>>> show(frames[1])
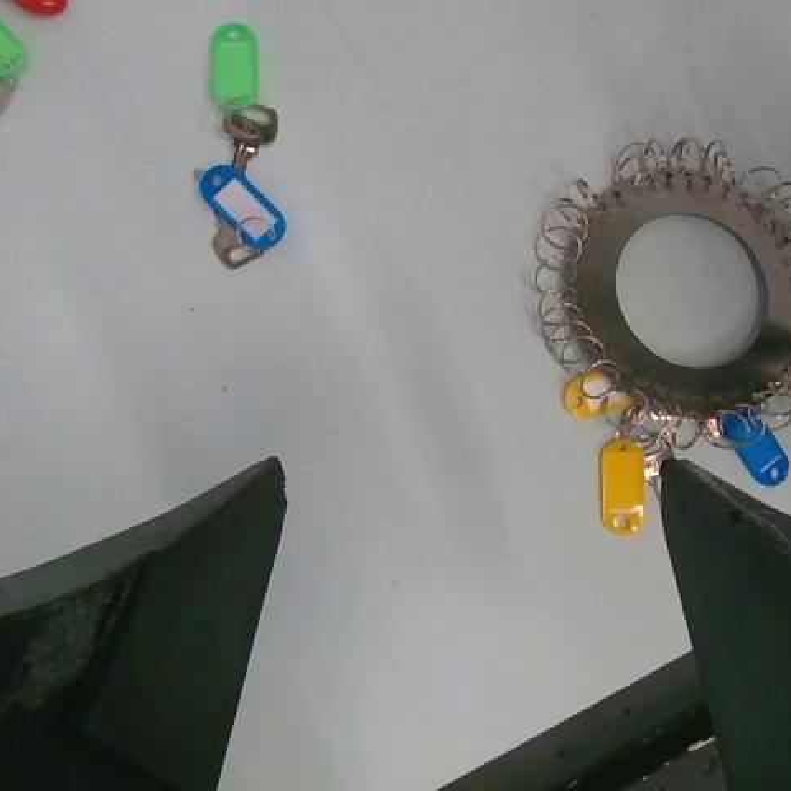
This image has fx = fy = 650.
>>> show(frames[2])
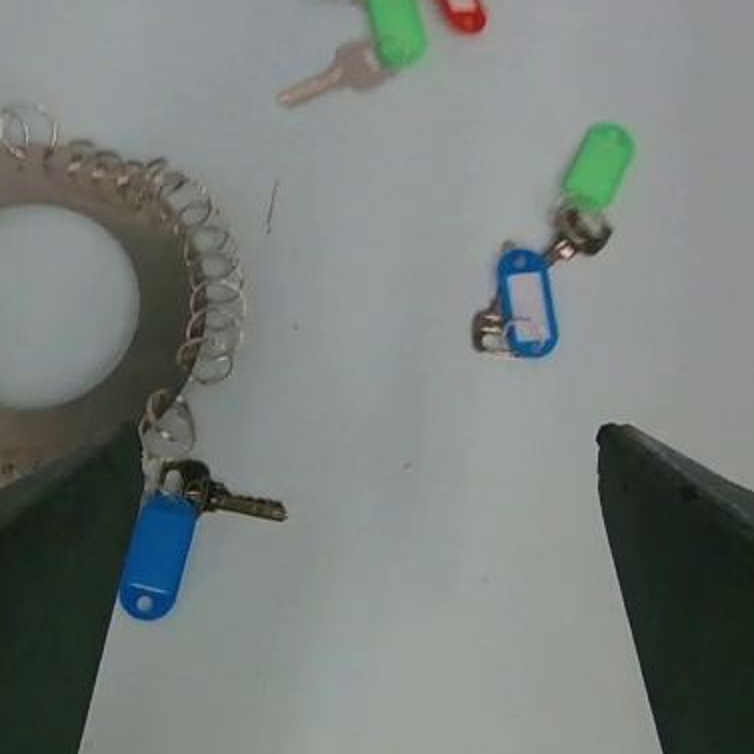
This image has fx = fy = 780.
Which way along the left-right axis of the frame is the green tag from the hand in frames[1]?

left

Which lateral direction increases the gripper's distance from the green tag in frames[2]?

left

